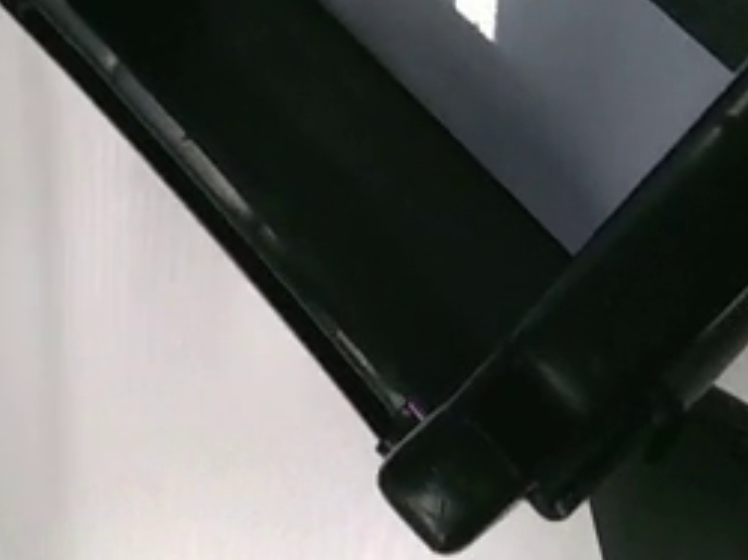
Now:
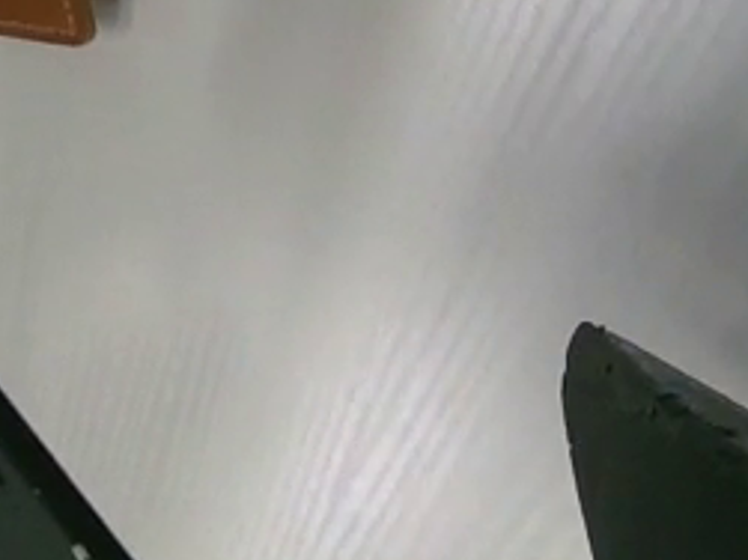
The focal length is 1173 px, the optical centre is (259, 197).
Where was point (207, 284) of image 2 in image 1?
out of view
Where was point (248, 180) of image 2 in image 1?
out of view
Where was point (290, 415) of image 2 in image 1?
out of view
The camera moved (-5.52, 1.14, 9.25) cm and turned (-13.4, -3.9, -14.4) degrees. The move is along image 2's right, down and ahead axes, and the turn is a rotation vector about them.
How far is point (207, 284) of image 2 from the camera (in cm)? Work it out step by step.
Same point in image 1: out of view, so can't triangulate
Depth ~ 23.6 cm
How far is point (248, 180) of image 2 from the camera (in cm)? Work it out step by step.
Same point in image 1: out of view, so can't triangulate
Depth ~ 21.9 cm
